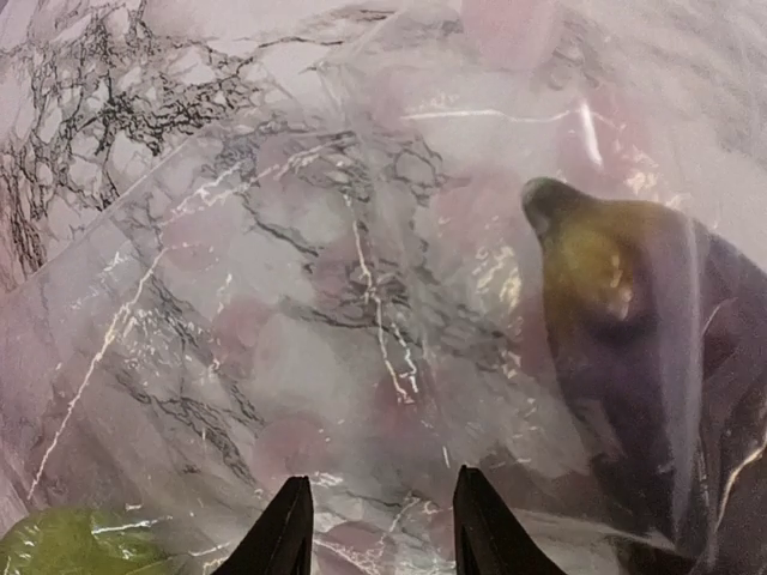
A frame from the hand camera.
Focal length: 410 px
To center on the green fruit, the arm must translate left.
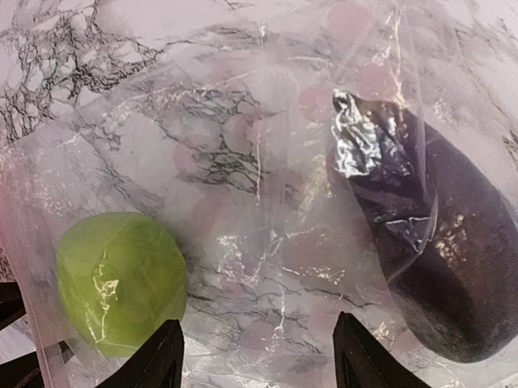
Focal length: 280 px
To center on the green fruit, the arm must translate left.
